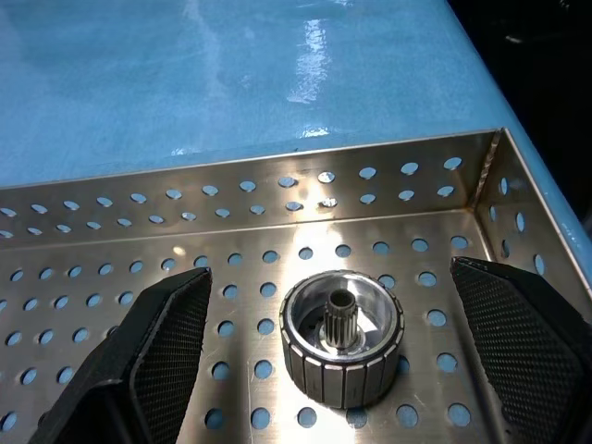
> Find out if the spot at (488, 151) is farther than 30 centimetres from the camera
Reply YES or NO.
NO
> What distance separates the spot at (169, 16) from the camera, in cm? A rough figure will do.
31 centimetres
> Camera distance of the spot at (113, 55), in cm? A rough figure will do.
28 centimetres
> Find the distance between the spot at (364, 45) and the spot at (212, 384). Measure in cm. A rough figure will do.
23 centimetres
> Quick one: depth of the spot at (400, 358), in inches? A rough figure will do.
5 inches
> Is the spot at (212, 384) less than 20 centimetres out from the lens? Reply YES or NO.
YES
